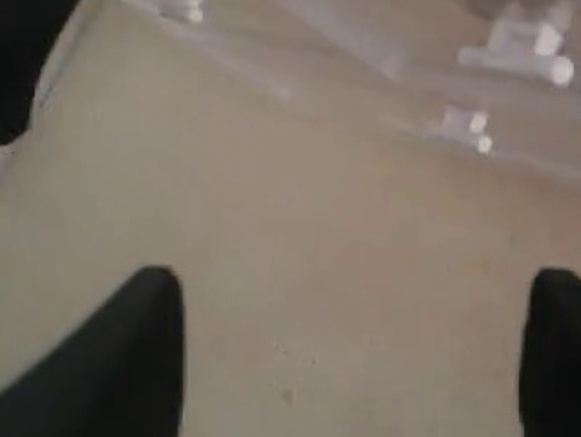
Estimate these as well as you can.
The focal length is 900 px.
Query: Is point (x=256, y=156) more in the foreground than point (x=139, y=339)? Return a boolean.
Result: false
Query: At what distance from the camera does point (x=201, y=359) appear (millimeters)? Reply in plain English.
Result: About 560 millimeters.
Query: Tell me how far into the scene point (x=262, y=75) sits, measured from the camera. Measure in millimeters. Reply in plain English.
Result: 436 millimeters from the camera.
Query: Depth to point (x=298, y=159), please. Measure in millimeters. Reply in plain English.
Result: Somewhere near 575 millimeters.
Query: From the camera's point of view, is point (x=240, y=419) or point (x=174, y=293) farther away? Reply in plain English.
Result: That would be point (x=240, y=419).
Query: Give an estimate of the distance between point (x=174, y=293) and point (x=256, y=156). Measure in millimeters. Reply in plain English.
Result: Close to 503 millimeters.
